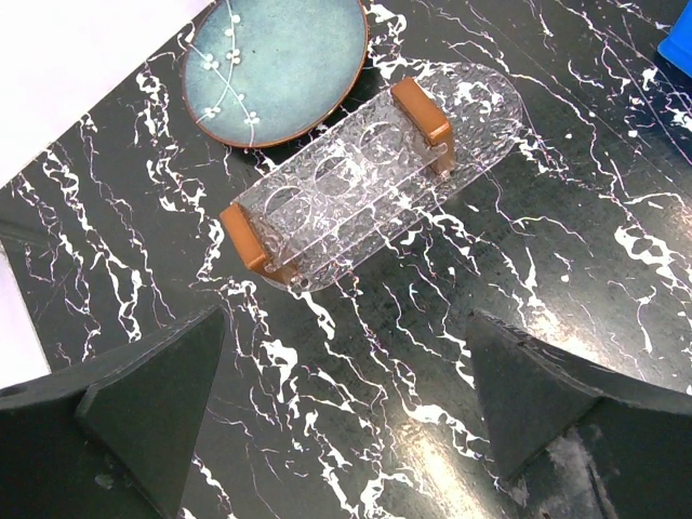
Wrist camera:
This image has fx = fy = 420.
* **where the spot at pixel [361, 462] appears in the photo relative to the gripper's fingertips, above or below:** below
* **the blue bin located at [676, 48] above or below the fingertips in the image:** above
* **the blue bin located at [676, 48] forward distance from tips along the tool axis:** 270 mm
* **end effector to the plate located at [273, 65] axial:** 379 mm
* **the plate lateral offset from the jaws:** left 82 mm
